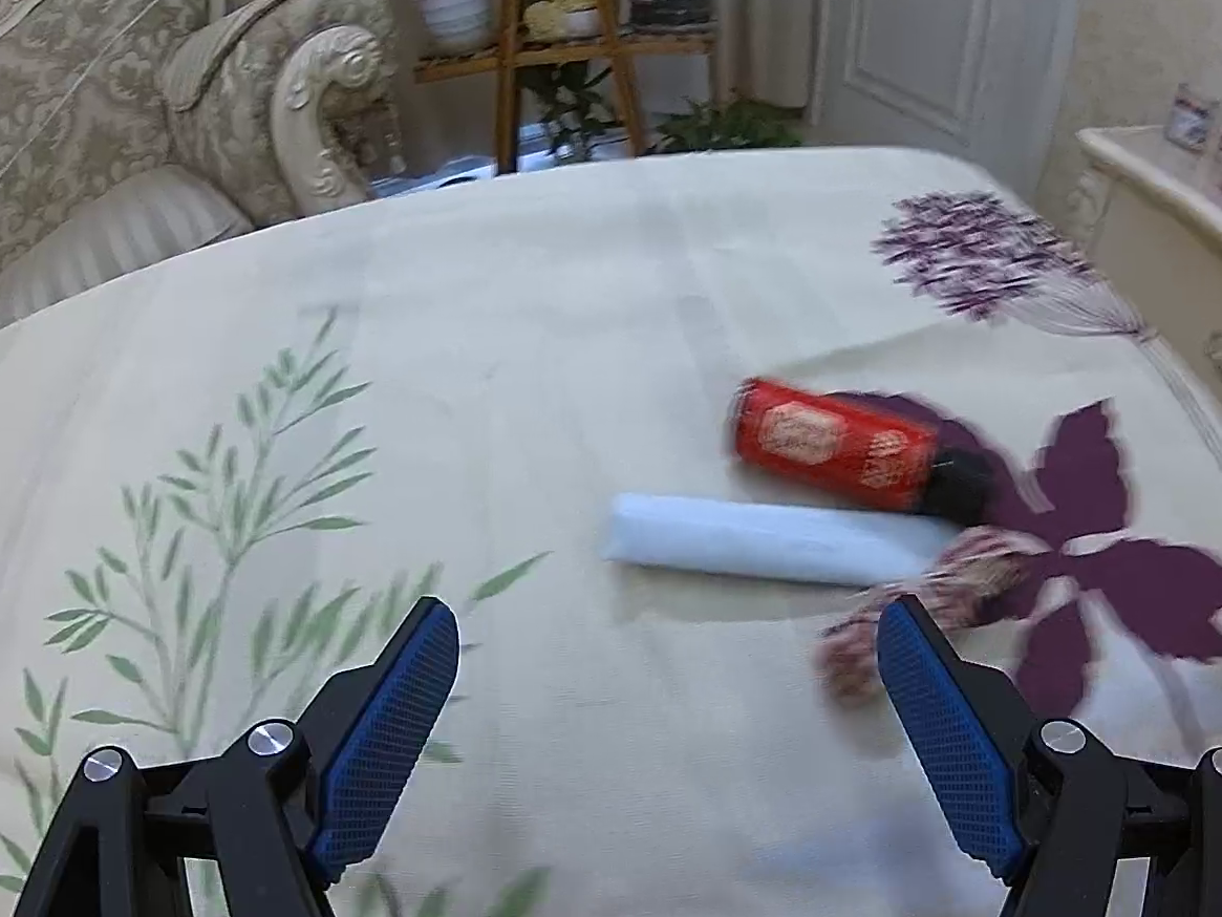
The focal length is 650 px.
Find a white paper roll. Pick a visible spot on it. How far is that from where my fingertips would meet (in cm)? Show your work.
Where the fingertips would meet: pixel (669, 609), depth: about 13.1 cm
White paper roll: pixel (764, 541), depth: about 15.0 cm
Ahead = object depth - fingertip depth = 15.0 - 13.1 = 1.9 cm
Right of the fingertips: about 2.2 cm
Down from the fingertips: about -1.1 cm
Distance = sqrt(ahead^2 + right^2 + down^2) = sqrt(1.9^2 + 2.2^2 + (-1.1)^2) = 3.1 cm
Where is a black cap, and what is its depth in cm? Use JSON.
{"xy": [957, 483], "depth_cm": 15.2}
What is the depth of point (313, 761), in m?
0.068
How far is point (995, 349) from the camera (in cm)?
20.7
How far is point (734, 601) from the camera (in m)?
0.150
